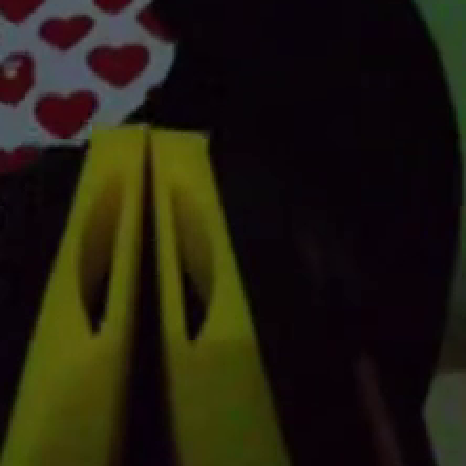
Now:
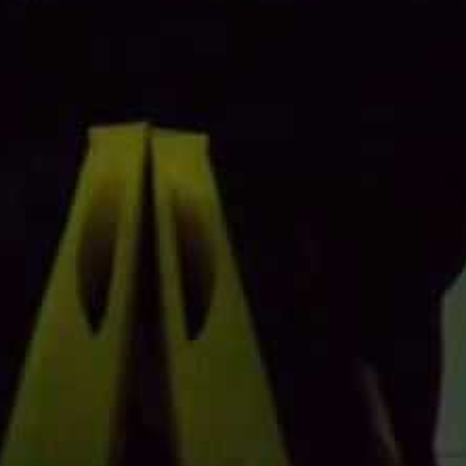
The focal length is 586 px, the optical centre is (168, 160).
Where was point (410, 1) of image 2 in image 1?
[328, 189]
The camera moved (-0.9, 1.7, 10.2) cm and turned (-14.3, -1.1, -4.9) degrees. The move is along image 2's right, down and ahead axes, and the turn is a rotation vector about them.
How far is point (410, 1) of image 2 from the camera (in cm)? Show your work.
Same point in image 1: (328, 189)
Lens distortion: too large to triangulate
Depth ≈ 30.6 cm
